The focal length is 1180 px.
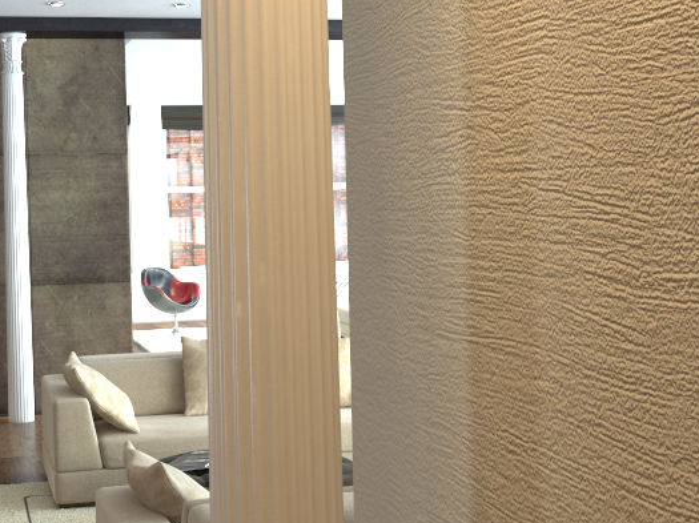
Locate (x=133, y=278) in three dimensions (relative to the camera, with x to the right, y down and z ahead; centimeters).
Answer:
(-293, 24, 1590)

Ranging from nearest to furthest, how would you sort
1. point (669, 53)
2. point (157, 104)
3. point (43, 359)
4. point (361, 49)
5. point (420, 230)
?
point (669, 53) < point (420, 230) < point (361, 49) < point (43, 359) < point (157, 104)

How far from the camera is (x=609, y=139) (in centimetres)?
125

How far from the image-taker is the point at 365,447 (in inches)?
79.9

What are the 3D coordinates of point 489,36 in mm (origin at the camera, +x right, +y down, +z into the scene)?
(175, -285, 1509)

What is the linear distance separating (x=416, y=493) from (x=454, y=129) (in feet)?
1.85

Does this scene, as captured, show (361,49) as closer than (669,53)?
No

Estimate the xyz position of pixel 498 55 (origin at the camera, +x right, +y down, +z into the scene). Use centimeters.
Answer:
(18, -26, 149)

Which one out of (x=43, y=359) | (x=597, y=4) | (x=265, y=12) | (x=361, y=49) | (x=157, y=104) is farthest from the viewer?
(x=157, y=104)

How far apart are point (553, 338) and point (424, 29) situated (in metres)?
0.55

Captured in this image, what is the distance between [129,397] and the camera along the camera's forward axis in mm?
6656

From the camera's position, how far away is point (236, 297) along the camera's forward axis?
1.46 m

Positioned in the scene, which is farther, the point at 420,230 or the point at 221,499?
the point at 420,230

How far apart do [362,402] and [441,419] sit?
13.4 inches

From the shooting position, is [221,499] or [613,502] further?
[221,499]

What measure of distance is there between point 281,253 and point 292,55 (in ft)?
0.80

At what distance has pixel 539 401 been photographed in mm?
1424

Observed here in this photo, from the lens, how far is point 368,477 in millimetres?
2020

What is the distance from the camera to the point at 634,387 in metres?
1.23

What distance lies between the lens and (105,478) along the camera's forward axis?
6099 millimetres

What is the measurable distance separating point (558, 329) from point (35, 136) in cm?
801

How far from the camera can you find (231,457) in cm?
147

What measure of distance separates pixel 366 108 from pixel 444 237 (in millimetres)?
371
